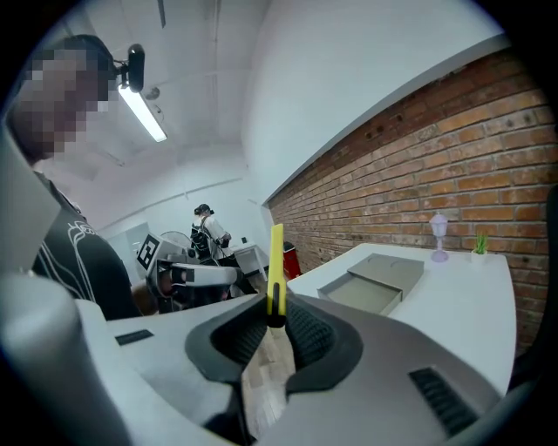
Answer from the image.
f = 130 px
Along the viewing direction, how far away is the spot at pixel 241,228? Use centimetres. roughly 253.1 cm
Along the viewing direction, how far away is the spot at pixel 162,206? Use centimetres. roughly 202.9 cm
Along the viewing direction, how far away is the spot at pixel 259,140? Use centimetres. roughly 163.2 cm
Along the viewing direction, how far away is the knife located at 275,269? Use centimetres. roughly 11.4 cm
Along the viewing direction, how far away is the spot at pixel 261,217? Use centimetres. roughly 266.7 cm
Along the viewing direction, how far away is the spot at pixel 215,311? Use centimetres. roughly 6.7 cm
